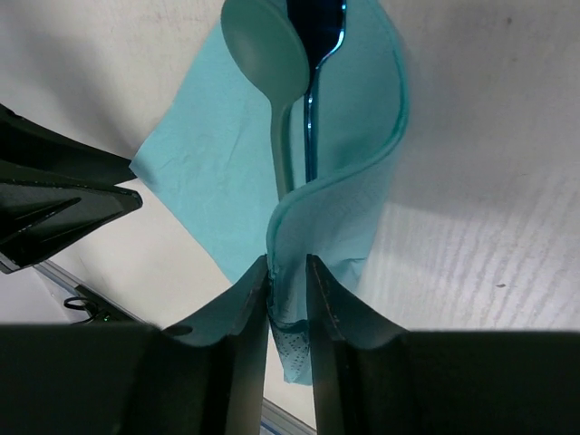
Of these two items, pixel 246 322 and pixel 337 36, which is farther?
pixel 337 36

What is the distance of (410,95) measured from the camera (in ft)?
0.418

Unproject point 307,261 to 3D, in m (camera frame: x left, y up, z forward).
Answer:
(-0.006, -0.015, 0.139)

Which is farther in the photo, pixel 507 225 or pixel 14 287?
pixel 14 287

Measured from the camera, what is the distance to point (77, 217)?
22.6cm

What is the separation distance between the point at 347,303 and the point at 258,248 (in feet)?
0.466

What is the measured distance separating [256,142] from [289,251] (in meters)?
0.071

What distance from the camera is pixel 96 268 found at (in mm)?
456

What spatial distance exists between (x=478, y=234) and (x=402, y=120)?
0.055 meters

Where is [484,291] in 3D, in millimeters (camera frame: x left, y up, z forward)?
(-85, -30, 154)

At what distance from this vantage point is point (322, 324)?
0.263 ft

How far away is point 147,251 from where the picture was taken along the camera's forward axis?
0.333 metres

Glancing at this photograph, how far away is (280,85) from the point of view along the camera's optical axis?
151 millimetres

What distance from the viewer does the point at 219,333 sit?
7.0 cm

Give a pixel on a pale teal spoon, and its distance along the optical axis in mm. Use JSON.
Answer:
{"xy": [265, 50], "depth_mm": 140}

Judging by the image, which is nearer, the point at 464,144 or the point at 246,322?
the point at 246,322

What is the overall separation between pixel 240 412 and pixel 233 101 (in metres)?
0.144

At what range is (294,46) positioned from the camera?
0.130 m

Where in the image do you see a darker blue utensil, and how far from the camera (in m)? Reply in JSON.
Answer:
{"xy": [311, 100], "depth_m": 0.150}
